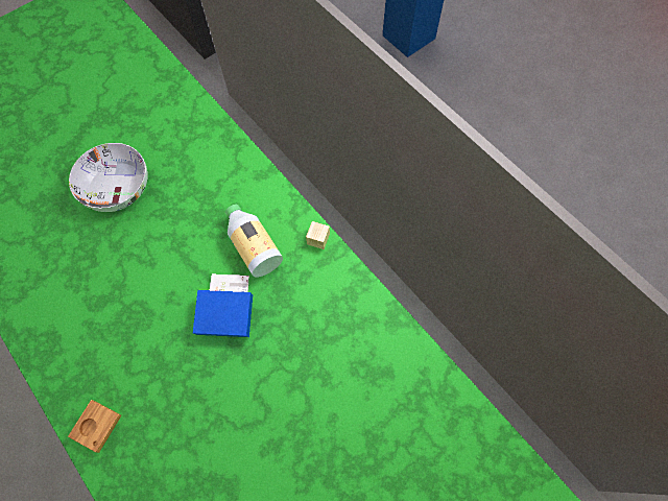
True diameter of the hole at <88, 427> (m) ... 0.029
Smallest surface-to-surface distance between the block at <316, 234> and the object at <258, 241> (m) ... 0.058
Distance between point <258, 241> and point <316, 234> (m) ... 0.112
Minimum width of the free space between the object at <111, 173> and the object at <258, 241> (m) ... 0.175
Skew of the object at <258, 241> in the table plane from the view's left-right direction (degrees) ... 58
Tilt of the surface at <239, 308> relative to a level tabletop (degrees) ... 9
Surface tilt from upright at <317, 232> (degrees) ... 90
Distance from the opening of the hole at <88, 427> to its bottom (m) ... 0.010
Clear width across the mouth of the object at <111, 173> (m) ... 0.147
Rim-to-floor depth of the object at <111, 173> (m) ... 0.043
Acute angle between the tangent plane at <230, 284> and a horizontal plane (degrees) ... 0
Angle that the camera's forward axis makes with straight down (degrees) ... 23
